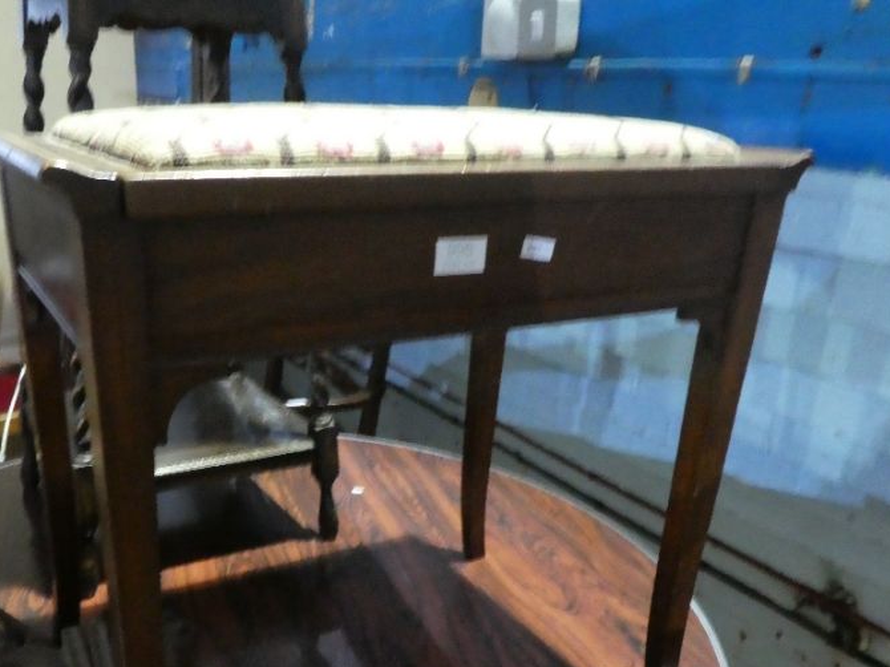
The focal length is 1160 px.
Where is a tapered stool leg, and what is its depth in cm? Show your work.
Position in the image: (478, 433)
Edges: (470, 558), (489, 330)
Span in the image = sqrt((489 - 470)^2 + (558 - 330)^2) = 229 px
Physical span: about 27.0 cm
Distance = focal length * physical span / span in the image = 1160 * 27.0 / 229 = 136.8 cm
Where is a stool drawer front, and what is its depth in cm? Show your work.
Position in the image: (405, 282)
Edges: (150, 292), (740, 245)
Span in the image = sqrt((740 - 150)^2 + (292 - 245)^2) = 592 px
Physical span: about 42.5 cm
Distance = focal length * physical span / span in the image = 1160 * 42.5 / 592 = 83.3 cm
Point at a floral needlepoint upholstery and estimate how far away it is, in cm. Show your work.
Position in the image: (371, 134)
Edges: (52, 134), (737, 150)
Span in the image = sqrt((737 - 52)^2 + (150 - 134)^2) = 685 px
Physical span: about 50.5 cm
Distance = focal length * physical span / span in the image = 1160 * 50.5 / 685 = 85.5 cm
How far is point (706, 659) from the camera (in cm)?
118.0
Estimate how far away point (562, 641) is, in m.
1.216
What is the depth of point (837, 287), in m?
1.310
